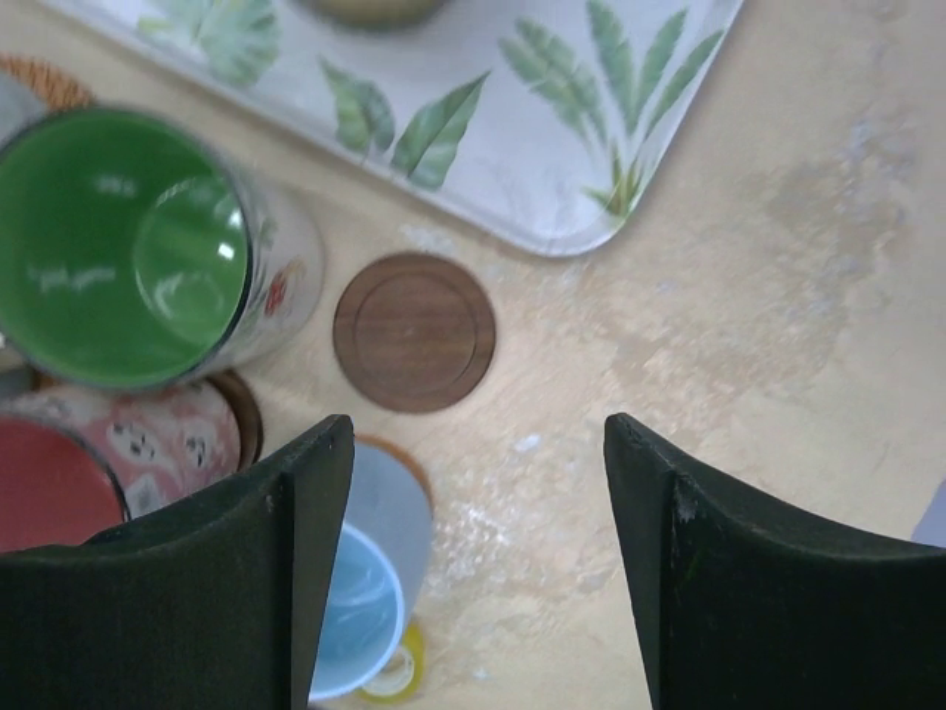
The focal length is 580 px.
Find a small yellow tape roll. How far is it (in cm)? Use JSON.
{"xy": [395, 684], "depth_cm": 34.1}
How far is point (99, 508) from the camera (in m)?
0.225
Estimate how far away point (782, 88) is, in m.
0.323
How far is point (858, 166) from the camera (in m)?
0.331
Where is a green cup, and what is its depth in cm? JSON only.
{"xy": [158, 265], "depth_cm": 30.5}
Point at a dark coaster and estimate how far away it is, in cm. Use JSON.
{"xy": [416, 324], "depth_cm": 32.5}
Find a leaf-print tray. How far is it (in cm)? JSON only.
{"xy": [526, 114], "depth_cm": 31.3}
